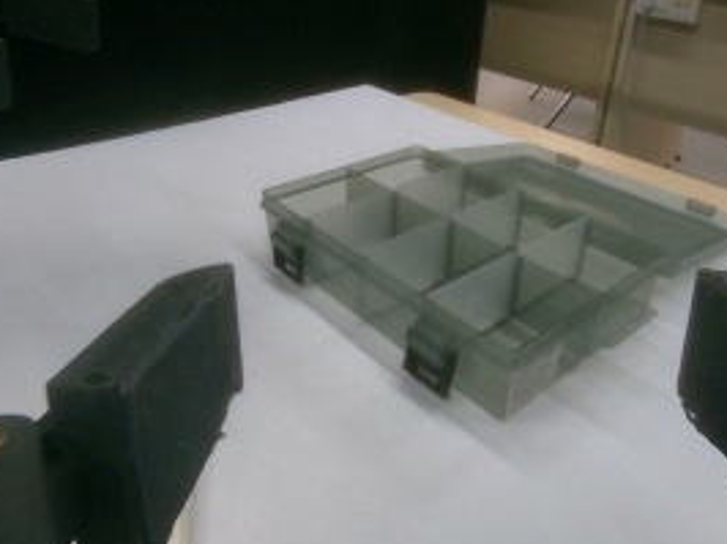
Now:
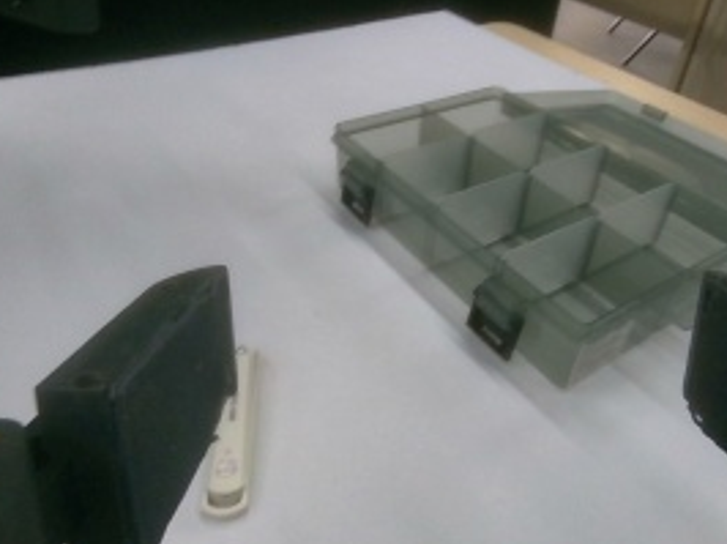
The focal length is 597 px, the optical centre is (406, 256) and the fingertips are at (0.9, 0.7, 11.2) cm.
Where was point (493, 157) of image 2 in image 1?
[418, 208]
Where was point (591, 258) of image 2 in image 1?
[518, 293]
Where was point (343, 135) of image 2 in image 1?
[270, 200]
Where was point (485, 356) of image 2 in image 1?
[423, 397]
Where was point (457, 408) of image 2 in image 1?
[399, 451]
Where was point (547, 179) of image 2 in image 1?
[469, 223]
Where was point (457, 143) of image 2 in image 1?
[382, 198]
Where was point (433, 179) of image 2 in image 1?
[361, 233]
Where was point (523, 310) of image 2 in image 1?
[455, 346]
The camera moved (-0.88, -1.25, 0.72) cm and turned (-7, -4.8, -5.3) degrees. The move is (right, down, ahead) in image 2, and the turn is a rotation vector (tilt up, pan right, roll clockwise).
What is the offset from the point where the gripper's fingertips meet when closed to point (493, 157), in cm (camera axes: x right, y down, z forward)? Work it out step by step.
Same point in image 1: (418, 208)
Lens distortion: small
Without the rotation = (418, 208) rotated by (7, 4.8, 5.3) degrees = (477, 137)
Shift in y = 137 - 157 = -20 px
Pixels from centre = 137 - 256 = -119 px
Depth = (focal length × move down - pixels from centre × move ahead) / shift = (597 × (-1.25) - (-119) × 0.72) / (-20) = (-746.25 - (-85.68)) / (-20) = -660.57 / (-20) = 33.0 cm
Right of the camera = (x - centre x) × depth / focal length = (493 - 406) × 33.0 / 597 = 4.8 cm
Down from the camera = (y - centre y) × depth / focal length = (157 - 256) × 33.0 / 597 = -5.5 cm
Offset = (right, down, depth) - fingertips = (4.8, -5.5, 33.0) - (0.9, 0.7, 11.2) = (3.9, -6.2, 21.8) cm
Between the fingers? no
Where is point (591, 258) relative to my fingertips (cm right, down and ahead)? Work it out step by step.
Same point in image 1: (518, 293)
Lens distortion: small
Without the rotation = (518, 293) rotated by (7, 4.8, 5.3) degrees = (570, 233)
Shift in y = 233 - 258 = -25 px
Pixels from centre = 233 - 256 = -23 px
Depth = (focal length × move down - pixels from centre × move ahead) / shift = (597 × (-1.25) - (-23) × 0.72) / (-25) = (-746.25 - (-16.56)) / (-25) = -729.69 / (-25) = 29.2 cm
Right of the camera = (x - centre x) × depth / focal length = (591 - 406) × 29.2 / 597 = 9.0 cm
Down from the camera = (y - centre y) × depth / focal length = (258 - 256) × 29.2 / 597 = 0.1 cm
Offset = (right, down, depth) - fingertips = (9.0, 0.1, 29.2) - (0.9, 0.7, 11.2) = (8.1, -0.6, 18.0) cm
Between the fingers? no
